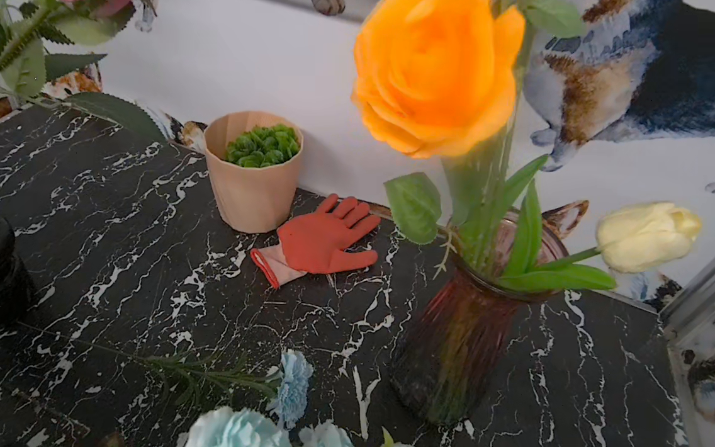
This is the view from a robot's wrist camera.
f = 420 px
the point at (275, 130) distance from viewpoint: 60.6 centimetres
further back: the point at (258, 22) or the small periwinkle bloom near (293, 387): the point at (258, 22)
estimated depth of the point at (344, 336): 51.6 centimetres
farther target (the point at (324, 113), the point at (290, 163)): the point at (324, 113)
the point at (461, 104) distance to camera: 18.8 centimetres
